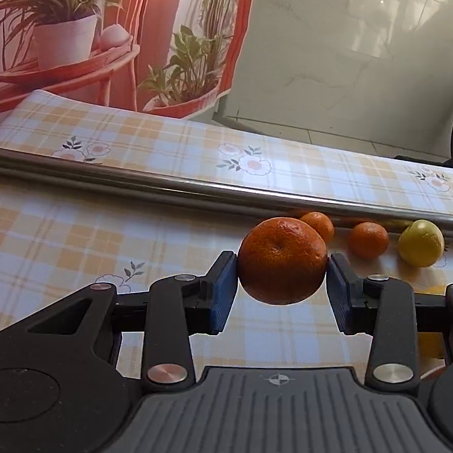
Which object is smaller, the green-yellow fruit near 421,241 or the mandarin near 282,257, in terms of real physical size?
mandarin
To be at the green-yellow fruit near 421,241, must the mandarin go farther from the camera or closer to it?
farther
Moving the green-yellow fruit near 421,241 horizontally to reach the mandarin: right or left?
left
